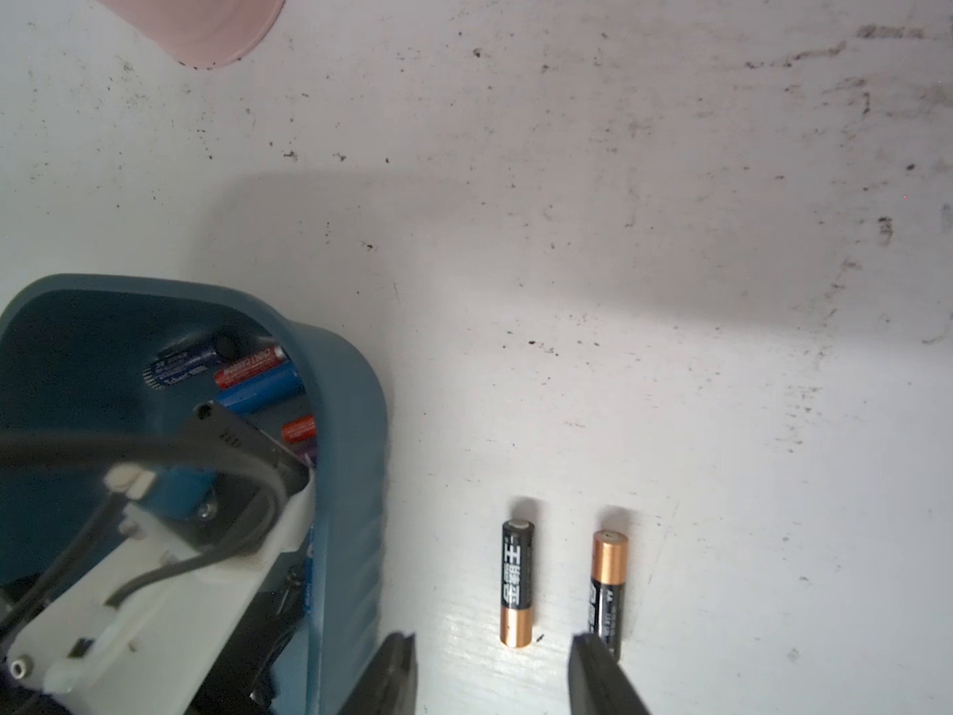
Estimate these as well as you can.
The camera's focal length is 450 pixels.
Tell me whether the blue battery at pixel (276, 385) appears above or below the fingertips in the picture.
Above.
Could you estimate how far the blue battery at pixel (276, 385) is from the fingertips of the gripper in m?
Roughly 0.160 metres.
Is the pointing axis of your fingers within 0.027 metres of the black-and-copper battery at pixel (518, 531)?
No.
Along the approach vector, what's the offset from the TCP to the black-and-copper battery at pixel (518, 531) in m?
Roughly 0.083 metres.
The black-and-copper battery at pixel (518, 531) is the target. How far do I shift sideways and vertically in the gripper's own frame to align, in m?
0.014 metres right / 0.040 metres down.
